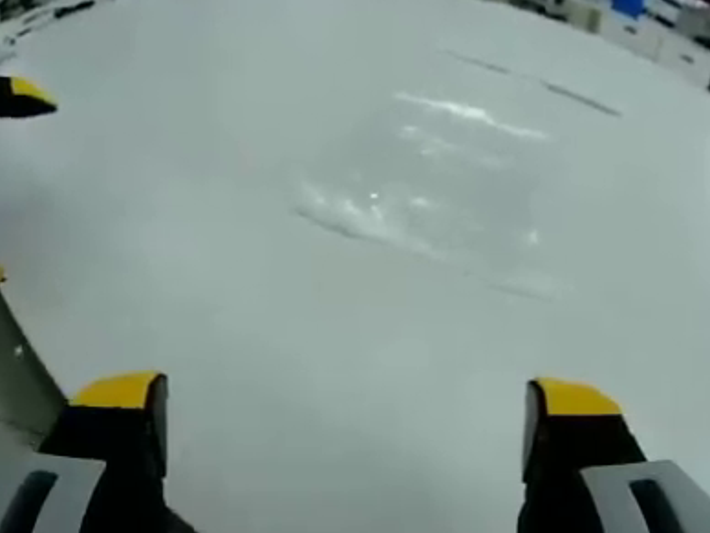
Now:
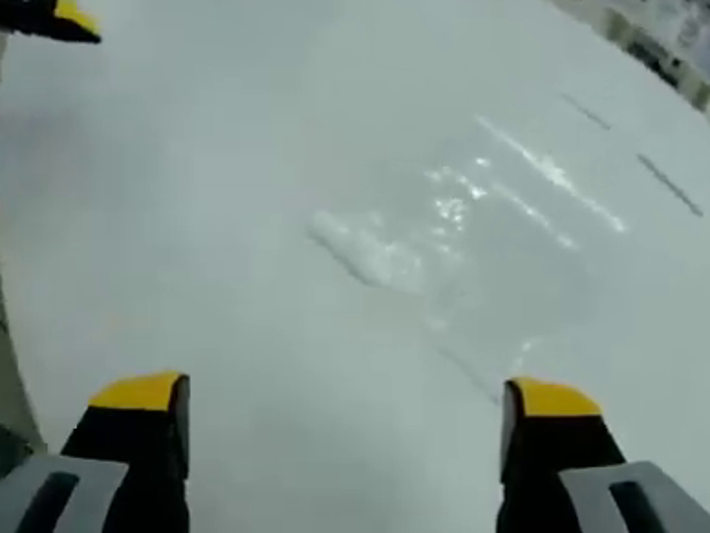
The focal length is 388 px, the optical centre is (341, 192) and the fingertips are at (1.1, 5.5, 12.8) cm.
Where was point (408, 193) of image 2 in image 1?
[360, 159]
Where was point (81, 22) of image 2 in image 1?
[37, 96]
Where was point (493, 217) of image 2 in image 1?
[438, 160]
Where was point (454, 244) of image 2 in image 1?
[415, 187]
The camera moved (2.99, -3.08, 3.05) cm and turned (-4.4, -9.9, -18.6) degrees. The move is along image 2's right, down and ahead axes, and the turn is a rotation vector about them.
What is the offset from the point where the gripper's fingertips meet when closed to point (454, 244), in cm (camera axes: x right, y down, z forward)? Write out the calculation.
In image 1: (415, 187)
Lens distortion: small
With the camera's turn undone = (415, 187) rotated by (4.4, 9.9, 18.6) degrees = (489, 193)
Shift in y = 193 − 244 = -51 px
Pixels from centre = 193 − 192 = 1 px
Depth = (focal length × move down − pixels from centre × move ahead) ÷ shift = (388 × (-3.08) − 1 × 3.05) ÷ (-51) = (-1195.04 − 3.05) ÷ (-51) = -1198.09 ÷ (-51) = 23.5 cm
Right of the camera ≈ 7.1 cm
Down from the camera ≈ 3.3 cm
From the fingertips = (right, down, depth) − fingertips = (7.1, 3.3, 23.5) − (1.1, 5.5, 12.8) = (6.0, -2.2, 10.7) cm
Would the fingertips close on that exact spot? no
